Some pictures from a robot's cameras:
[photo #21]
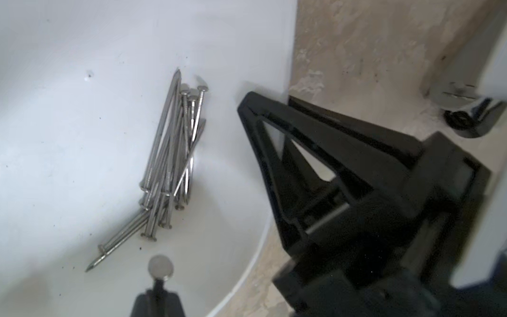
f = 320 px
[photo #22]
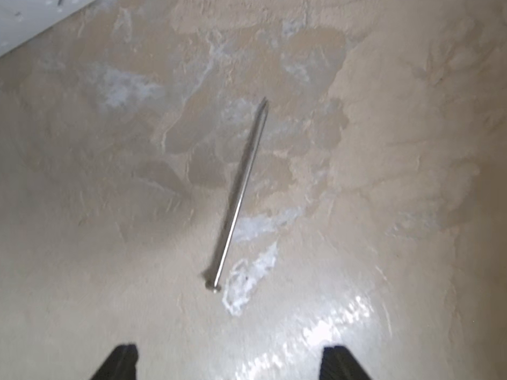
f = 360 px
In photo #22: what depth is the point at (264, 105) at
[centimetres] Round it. 14 centimeters
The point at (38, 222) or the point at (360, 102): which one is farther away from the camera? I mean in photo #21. the point at (360, 102)
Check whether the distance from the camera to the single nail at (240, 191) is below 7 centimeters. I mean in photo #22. nope
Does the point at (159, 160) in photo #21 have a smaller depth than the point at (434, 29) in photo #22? nope
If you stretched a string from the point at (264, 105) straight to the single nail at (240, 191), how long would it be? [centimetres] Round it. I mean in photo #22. 3 centimeters
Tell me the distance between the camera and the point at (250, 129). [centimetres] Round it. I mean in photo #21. 19 centimeters
